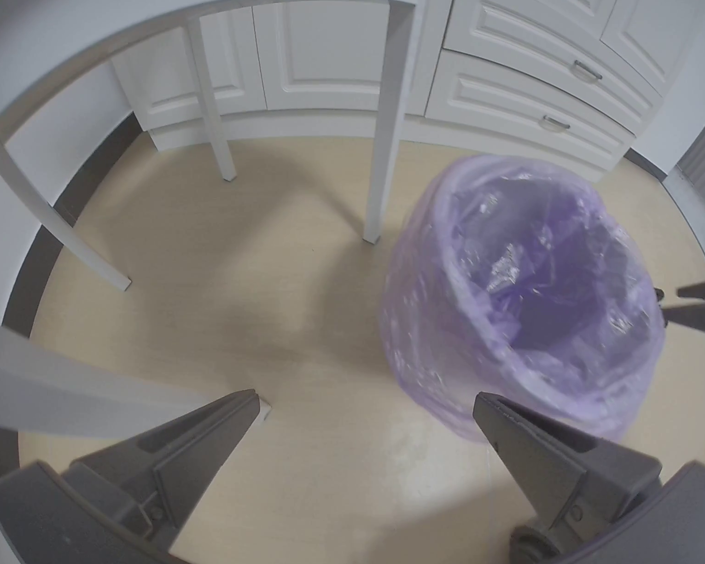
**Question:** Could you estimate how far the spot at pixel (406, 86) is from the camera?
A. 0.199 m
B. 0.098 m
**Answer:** A

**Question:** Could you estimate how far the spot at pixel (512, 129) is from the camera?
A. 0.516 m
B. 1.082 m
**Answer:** A

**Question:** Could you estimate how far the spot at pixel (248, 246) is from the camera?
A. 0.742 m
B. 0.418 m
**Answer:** B

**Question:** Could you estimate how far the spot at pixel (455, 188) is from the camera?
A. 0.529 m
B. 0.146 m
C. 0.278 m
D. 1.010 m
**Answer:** B

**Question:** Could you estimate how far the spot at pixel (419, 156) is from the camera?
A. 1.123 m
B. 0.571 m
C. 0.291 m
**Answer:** B

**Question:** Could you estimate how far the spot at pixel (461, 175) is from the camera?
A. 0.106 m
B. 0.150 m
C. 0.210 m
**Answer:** B

